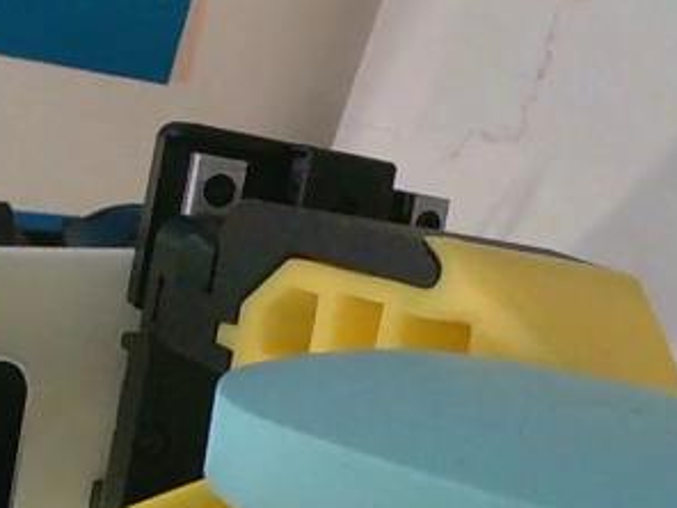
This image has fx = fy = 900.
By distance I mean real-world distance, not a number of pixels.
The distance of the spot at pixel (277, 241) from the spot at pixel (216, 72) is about 62.2 cm.
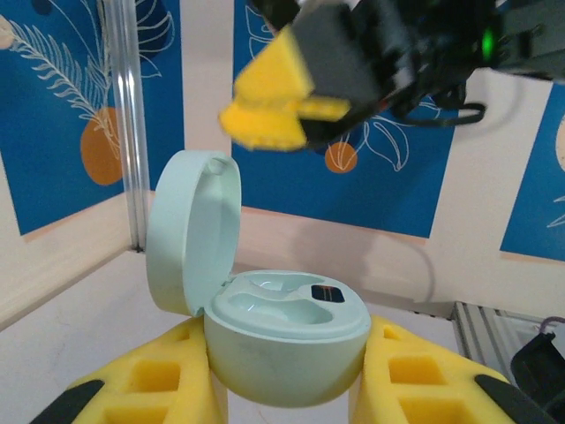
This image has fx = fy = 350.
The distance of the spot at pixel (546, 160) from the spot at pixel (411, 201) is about 22.2 cm.
